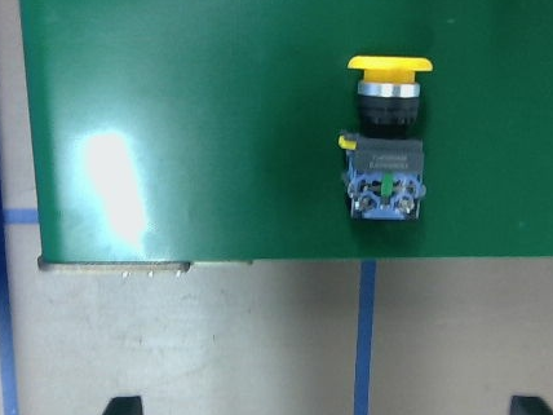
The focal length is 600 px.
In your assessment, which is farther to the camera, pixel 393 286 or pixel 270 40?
pixel 393 286

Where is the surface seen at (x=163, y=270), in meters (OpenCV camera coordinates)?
(-0.060, 0.034, 0.322)

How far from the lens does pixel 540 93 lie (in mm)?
306

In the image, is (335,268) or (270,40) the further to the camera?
(335,268)

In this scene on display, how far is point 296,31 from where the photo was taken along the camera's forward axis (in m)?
0.30

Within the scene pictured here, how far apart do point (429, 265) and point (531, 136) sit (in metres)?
0.12

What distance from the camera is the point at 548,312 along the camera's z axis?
40.7 cm

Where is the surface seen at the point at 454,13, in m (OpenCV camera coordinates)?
(0.089, -0.097, 0.296)

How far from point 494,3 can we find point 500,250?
128 mm

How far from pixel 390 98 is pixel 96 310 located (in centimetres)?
23.9

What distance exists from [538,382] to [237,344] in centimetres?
21.1

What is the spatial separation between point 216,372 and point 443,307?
161mm

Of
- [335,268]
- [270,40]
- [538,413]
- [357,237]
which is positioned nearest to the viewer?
[538,413]

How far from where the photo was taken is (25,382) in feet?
1.35

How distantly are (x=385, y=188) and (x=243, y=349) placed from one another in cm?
17.6

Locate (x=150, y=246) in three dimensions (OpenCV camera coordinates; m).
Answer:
(-0.067, 0.020, 0.319)

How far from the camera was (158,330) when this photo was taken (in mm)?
405

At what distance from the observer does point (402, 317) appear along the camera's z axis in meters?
0.41

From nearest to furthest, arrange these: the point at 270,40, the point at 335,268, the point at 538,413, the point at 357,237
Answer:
the point at 538,413 < the point at 270,40 < the point at 357,237 < the point at 335,268

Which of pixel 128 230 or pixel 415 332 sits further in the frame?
pixel 415 332

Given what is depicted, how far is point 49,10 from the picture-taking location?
0.29 meters

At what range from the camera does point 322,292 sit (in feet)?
1.32

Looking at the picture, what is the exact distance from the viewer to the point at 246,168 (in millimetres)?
312
